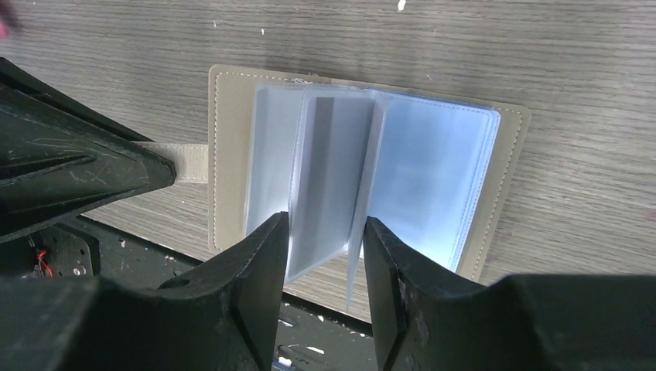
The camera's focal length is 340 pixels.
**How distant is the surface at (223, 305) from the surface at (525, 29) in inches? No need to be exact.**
Roughly 6 in.

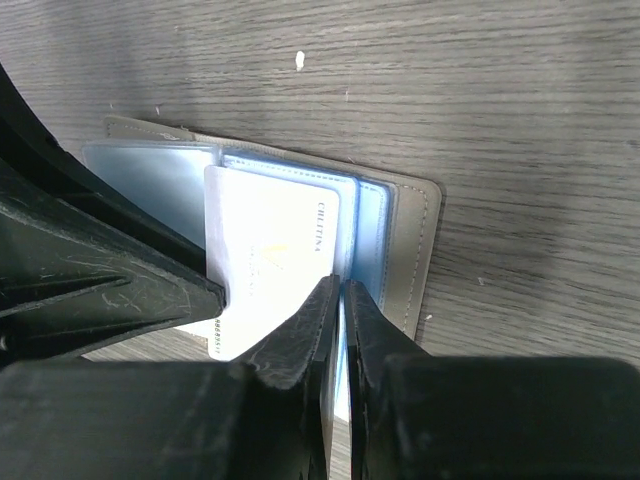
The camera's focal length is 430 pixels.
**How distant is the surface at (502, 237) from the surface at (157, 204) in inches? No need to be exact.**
Roughly 5 in.

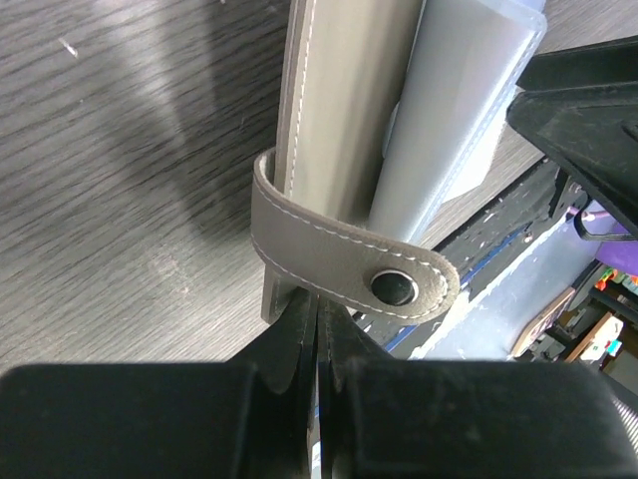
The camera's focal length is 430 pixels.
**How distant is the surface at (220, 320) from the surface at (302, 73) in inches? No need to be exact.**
Roughly 4 in.

